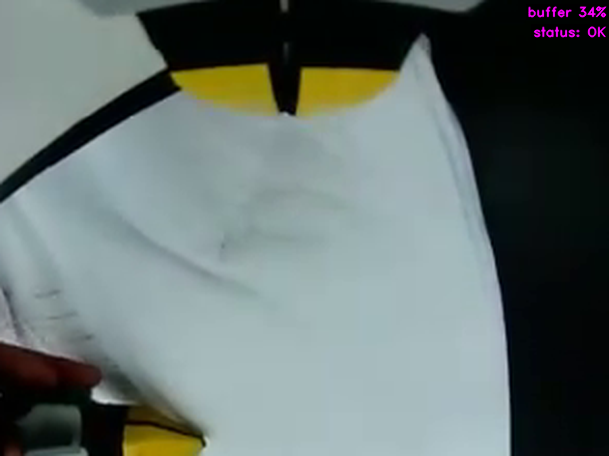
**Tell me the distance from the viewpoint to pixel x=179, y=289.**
~7.1 inches

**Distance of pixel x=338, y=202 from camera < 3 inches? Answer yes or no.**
No

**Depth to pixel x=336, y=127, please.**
~5.1 inches

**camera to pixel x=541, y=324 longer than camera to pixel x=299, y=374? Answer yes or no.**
No

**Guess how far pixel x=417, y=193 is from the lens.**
~5.3 inches

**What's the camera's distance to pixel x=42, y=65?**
~5.8 inches

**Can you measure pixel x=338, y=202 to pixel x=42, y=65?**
~5.2 inches

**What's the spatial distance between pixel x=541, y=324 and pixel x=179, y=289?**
~5.9 inches

